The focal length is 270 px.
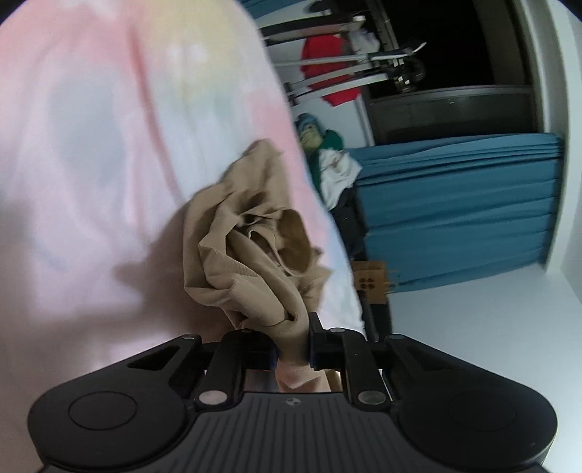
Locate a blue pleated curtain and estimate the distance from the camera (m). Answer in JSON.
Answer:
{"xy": [462, 211], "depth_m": 1.739}

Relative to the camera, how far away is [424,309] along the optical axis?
6.767 ft

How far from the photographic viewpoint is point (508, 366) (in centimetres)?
134.4

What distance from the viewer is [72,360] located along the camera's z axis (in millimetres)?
101

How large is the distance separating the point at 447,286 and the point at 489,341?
2.230 feet

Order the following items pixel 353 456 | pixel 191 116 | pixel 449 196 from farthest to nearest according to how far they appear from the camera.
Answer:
pixel 449 196 → pixel 191 116 → pixel 353 456

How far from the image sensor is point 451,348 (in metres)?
1.688

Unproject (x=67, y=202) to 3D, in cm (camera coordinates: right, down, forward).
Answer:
(-12.7, -2.9, 11.1)

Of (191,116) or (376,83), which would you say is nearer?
(191,116)

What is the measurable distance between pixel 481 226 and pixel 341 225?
1293mm

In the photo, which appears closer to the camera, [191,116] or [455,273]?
[191,116]

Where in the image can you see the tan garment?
(251,233)

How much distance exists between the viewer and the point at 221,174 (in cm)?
28.1

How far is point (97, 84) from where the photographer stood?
118mm

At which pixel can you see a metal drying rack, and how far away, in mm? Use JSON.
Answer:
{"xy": [327, 60], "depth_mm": 899}

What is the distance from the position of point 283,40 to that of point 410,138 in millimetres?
1194

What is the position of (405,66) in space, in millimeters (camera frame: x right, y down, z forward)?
(464, -773, 848)

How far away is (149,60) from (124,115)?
0.070 metres

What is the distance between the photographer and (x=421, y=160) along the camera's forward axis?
153.3 cm

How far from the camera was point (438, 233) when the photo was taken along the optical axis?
1889mm
